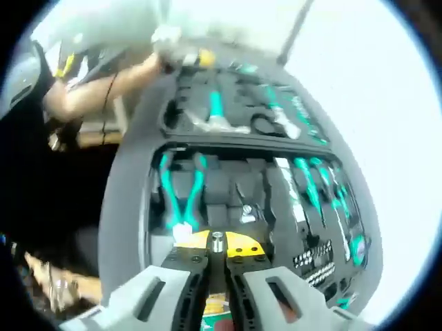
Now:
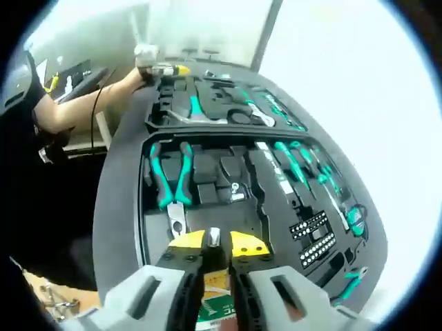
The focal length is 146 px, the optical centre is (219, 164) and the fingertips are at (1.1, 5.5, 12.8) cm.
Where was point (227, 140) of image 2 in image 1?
[246, 152]
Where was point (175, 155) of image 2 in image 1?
[188, 166]
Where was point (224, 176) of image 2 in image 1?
[236, 195]
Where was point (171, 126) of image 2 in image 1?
[186, 133]
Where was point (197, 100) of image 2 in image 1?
[218, 99]
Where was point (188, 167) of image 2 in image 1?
[199, 185]
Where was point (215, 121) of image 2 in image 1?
[235, 128]
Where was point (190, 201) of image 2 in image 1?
[198, 223]
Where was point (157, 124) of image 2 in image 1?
[171, 127]
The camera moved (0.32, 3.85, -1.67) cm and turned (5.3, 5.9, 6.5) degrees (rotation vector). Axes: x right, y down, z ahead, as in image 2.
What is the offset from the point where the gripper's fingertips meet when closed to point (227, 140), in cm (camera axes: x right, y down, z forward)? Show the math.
Match in image 1: (246, 152)
Lens distortion: small
With the camera's turn undone = (246, 152) rotated by (-5.3, -5.9, -6.5) degrees = (230, 164)
Parallax in y = 164 − 140 = 24 px
Pixels from centre = 164 − 164 = 0 px
Depth = (focal length × move down − pixels from centre × move ahead) ÷ parallax = (146 × 3.85 − 0 × (-1.67)) ÷ 24 = (562.1 − 0) ÷ 24 = 562.1 ÷ 24 = 23.4 cm
Right of the camera ≈ 1.3 cm
Down from the camera ≈ -4.0 cm
Offset = (right, down, depth) − fingertips = (1.3, -4.0, 23.4) − (1.1, 5.5, 12.8) = (0.2, -9.5, 10.6) cm
If I closed now, would that point be between the fingertips? no
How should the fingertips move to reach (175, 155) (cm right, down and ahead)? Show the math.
Match in image 1: (188, 166)
Lens distortion: small
With the camera's turn undone = (188, 166) rotated by (-5.3, -5.9, -6.5) degrees = (173, 184)
Parallax in y = 184 − 155 = 29 px
Pixels from centre = 184 − 164 = 20 px
Depth = (focal length × move down − pixels from centre × move ahead) ÷ parallax = (146 × 3.85 − 20 × (-1.67)) ÷ 29 = (562.1 − (-33.4)) ÷ 29 = 595.5 ÷ 29 = 20.5 cm
Right of the camera = (x − centre x) × depth ÷ focal length = (175 − 219) × 20.5 ÷ 146 = -6.2 cm
Down from the camera = (y − centre y) × depth ÷ focal length = (155 − 164) × 20.5 ÷ 146 = -1.3 cm
Offset = (right, down, depth) − fingertips = (-6.2, -1.3, 20.5) − (1.1, 5.5, 12.8) = (-7.3, -6.8, 7.7) cm
If I closed now, would that point be between the fingertips? no
